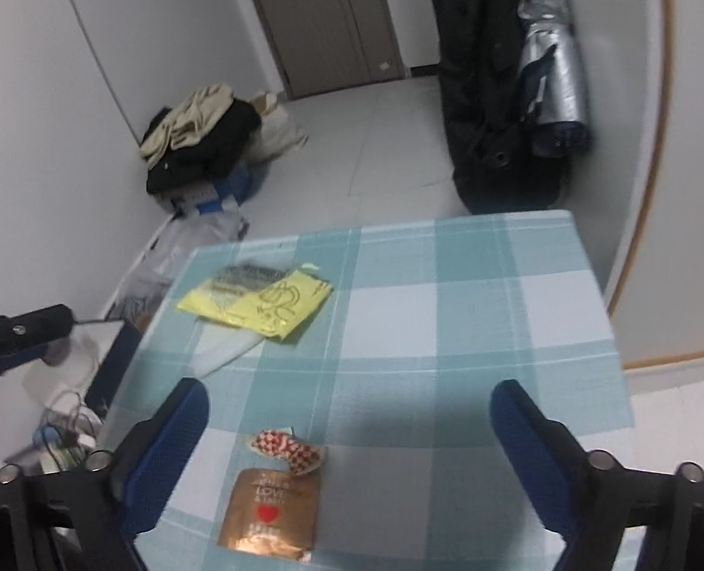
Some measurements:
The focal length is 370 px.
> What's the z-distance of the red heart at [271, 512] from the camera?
It's about 19.5 centimetres away.
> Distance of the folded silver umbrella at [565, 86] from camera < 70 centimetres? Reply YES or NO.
YES
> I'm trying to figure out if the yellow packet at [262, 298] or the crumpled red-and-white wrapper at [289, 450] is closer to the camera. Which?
Should be the crumpled red-and-white wrapper.
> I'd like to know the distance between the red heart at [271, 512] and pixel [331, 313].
Looks like 16.7 centimetres.
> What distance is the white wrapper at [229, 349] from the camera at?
Estimated at 29.6 centimetres.
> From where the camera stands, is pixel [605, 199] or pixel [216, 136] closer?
The nearer one is pixel [605, 199].
